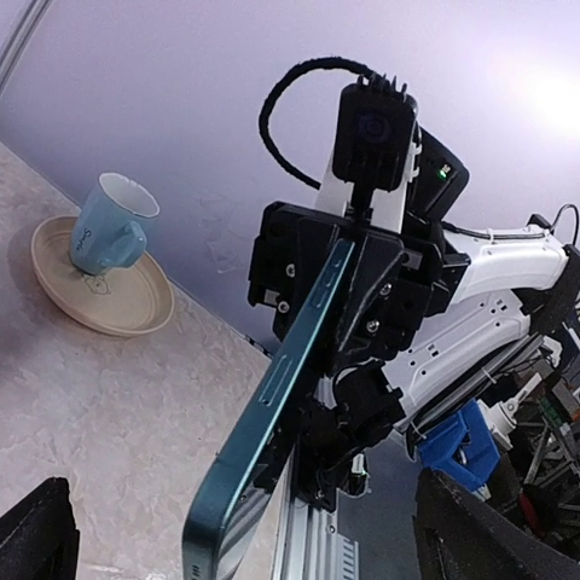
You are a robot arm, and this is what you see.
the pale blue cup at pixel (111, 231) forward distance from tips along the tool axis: 38cm
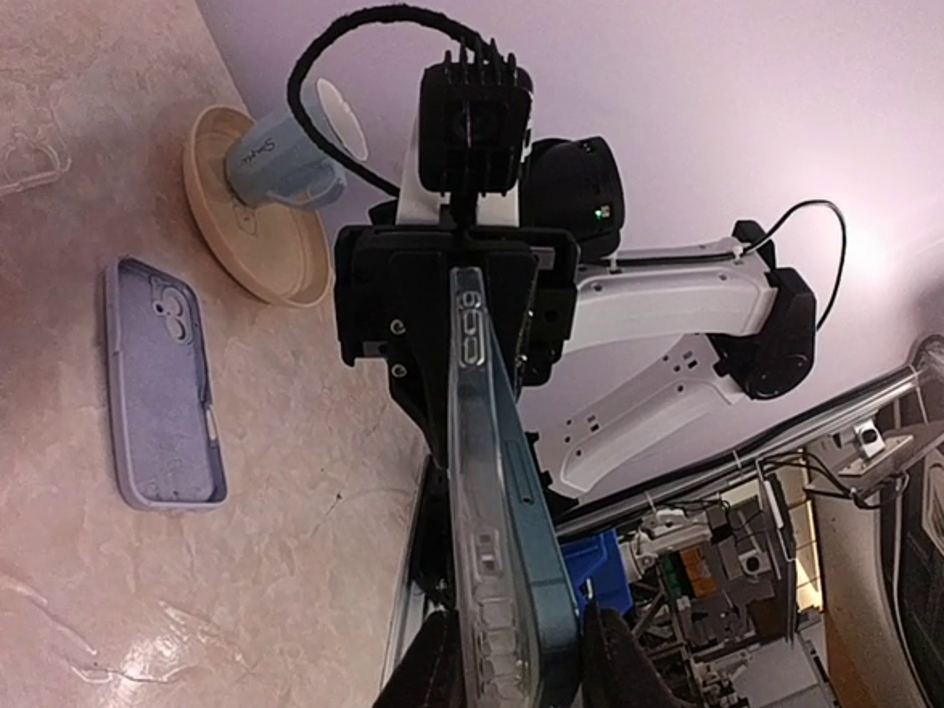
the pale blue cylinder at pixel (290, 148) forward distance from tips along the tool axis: 38cm
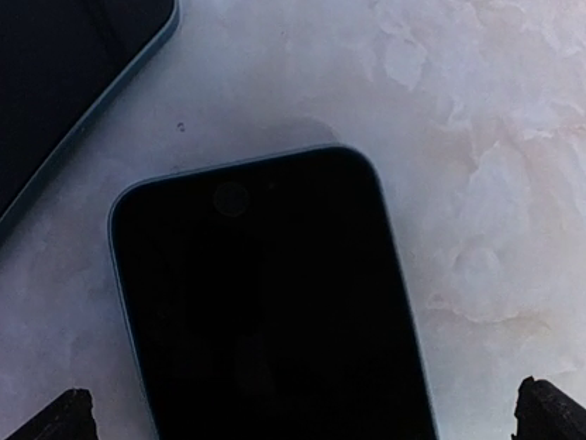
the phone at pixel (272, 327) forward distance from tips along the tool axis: 3cm
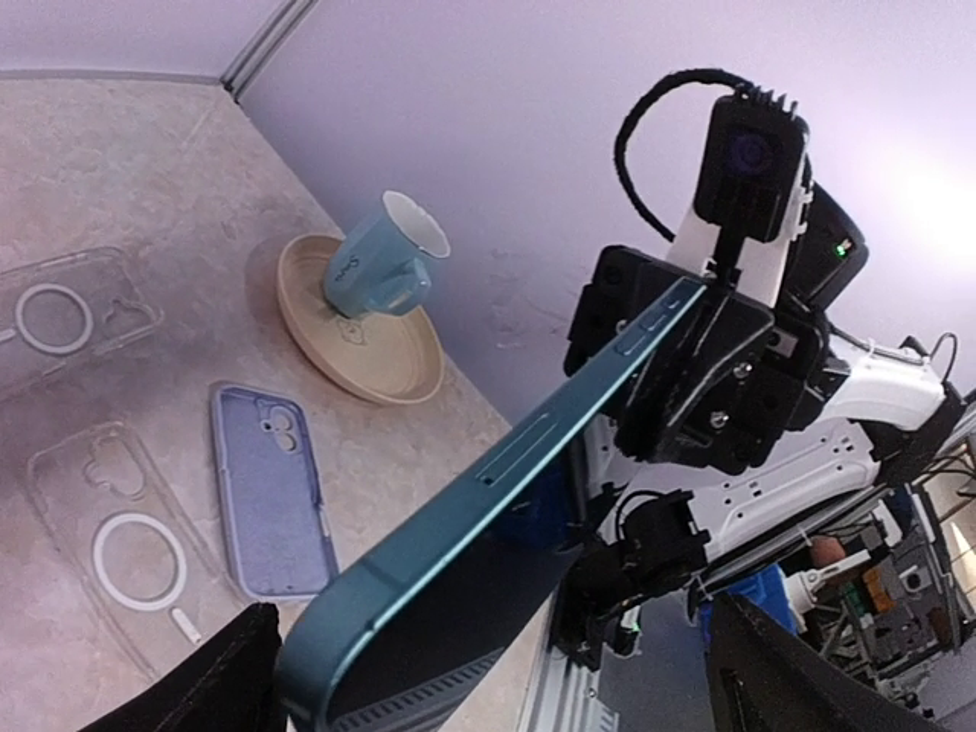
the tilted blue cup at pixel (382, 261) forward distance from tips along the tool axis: 39cm
